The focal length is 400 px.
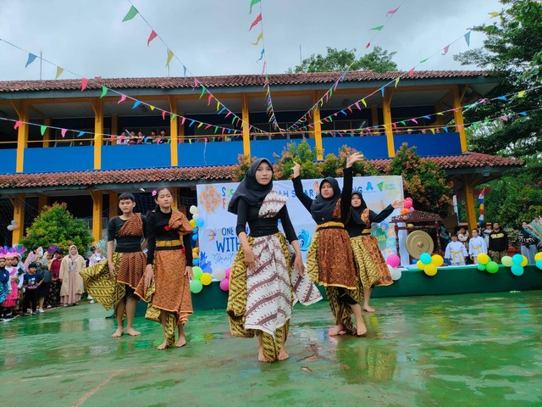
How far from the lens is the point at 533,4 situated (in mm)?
5164

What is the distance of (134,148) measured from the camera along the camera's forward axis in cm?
1342

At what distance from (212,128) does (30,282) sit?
849cm

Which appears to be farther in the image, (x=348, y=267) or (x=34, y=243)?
(x=34, y=243)

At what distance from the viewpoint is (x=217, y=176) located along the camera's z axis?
1209 centimetres

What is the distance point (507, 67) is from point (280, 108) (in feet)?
25.9

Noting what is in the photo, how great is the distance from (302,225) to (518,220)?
39.8ft

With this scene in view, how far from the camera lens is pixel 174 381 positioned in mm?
2525

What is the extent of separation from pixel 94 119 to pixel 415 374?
1531 centimetres

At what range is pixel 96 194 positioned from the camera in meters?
12.9

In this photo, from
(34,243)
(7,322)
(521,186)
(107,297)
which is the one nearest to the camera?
(107,297)

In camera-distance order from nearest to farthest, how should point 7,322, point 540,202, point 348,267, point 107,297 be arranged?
point 348,267 → point 107,297 → point 7,322 → point 540,202

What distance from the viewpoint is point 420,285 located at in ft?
22.3

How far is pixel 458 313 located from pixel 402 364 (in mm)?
2578

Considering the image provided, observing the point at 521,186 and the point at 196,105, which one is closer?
the point at 196,105

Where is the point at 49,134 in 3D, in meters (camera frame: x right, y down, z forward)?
(-8.17, -2.55, 14.87)

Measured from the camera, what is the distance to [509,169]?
12680 millimetres

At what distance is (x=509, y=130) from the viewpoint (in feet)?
48.4

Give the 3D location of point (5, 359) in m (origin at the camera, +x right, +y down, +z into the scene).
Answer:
(-2.40, 1.41, 3.64)

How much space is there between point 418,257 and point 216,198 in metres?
4.27

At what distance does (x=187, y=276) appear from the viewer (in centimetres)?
387

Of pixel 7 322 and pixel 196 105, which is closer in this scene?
pixel 7 322

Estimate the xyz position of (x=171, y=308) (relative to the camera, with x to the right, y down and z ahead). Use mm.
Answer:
(-900, 946, 3645)
